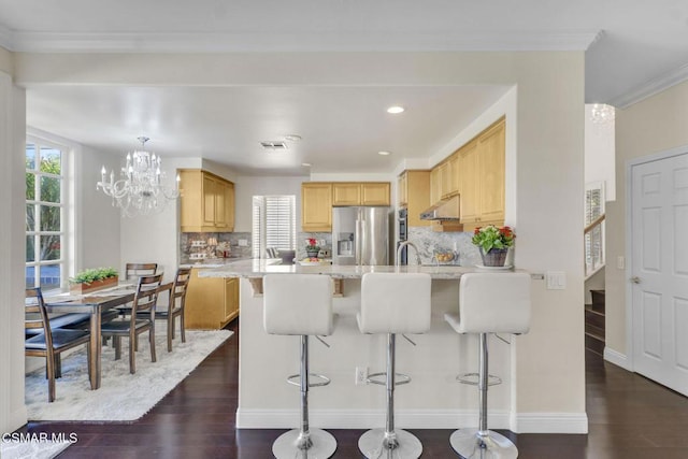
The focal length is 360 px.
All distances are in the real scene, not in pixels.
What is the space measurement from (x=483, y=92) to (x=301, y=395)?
2.39 metres

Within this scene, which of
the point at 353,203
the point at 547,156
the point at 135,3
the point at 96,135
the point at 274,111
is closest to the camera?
the point at 135,3

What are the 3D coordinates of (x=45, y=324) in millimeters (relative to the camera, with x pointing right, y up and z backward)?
(-2276, -722, -2719)

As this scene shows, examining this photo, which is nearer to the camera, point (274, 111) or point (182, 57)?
point (182, 57)

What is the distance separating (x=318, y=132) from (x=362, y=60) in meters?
1.32

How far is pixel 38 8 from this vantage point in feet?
6.81

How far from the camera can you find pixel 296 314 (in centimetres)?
205

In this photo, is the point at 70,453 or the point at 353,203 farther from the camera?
the point at 353,203

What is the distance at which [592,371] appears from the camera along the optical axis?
3438 millimetres

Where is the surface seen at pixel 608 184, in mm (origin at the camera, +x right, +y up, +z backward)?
(4423, 754, -5949)

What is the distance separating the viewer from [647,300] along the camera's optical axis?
3305mm

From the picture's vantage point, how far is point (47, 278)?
389 cm

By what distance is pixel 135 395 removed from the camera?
294 cm

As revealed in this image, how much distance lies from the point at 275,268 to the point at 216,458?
1.19 m

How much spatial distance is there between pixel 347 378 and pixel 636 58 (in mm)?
3222

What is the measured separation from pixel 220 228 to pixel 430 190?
11.0 feet

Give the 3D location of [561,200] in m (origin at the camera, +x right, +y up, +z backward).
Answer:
(1.47, 0.20, -2.40)

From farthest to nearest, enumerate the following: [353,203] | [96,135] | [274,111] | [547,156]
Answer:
1. [353,203]
2. [96,135]
3. [274,111]
4. [547,156]

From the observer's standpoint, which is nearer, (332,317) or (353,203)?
(332,317)

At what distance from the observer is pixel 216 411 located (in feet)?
8.92

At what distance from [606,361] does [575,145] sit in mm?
2592

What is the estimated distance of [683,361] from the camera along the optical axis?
298cm

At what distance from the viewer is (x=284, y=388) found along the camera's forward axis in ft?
8.22
